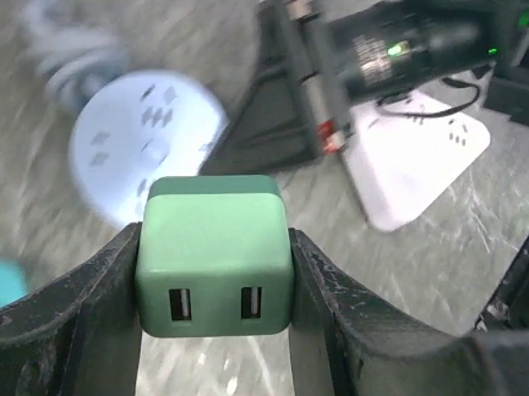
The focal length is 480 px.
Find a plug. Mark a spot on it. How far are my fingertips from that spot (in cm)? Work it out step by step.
Where the fingertips would meet: pixel (245, 244), depth: about 14.9 cm
Plug: pixel (213, 265), depth: about 11.6 cm
Forward = object depth - fingertip depth = 11.6 - 14.9 = -3.3 cm
Right of the fingertips: about -0.8 cm
Down from the fingertips: about 0.1 cm
Straight-line distance = sqrt(forward^2 + right^2 + down^2) = sqrt((-3.3)^2 + (-0.8)^2 + 0.1^2) = 3.4 cm
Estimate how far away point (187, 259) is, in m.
0.117
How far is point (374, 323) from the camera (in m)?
0.079
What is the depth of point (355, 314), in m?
0.083
